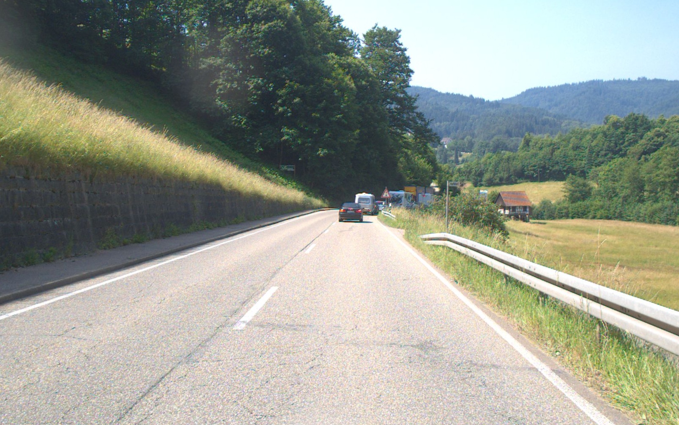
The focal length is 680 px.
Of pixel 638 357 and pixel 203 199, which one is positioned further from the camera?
pixel 203 199

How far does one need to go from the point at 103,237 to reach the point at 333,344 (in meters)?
12.4

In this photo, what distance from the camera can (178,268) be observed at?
15457mm

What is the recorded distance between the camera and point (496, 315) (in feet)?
31.4

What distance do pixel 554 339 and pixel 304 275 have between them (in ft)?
24.1

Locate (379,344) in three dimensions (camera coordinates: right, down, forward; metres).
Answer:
(0.43, 1.39, 7.58)

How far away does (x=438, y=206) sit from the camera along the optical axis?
166ft

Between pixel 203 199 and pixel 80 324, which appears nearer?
pixel 80 324

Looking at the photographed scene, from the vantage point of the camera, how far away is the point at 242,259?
1803 cm

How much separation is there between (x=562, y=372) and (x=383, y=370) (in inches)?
67.4

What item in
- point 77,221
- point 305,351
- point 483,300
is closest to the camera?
point 305,351

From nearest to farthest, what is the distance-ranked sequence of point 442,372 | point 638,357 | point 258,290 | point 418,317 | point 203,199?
1. point 638,357
2. point 442,372
3. point 418,317
4. point 258,290
5. point 203,199

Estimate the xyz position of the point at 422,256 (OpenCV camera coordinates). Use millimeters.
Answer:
(2330, 1172, 19184)

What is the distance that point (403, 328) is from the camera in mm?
8509

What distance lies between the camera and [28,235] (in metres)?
14.1

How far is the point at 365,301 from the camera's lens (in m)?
10.8

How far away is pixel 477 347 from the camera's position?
24.3 ft

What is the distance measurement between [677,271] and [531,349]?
3109 inches

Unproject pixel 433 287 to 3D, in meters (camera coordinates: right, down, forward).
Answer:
(1.71, 1.30, 12.47)

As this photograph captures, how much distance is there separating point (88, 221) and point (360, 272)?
736cm

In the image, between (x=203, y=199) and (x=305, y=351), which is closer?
(x=305, y=351)

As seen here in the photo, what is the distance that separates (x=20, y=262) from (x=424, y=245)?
11.9 meters

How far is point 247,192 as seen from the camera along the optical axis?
43387mm
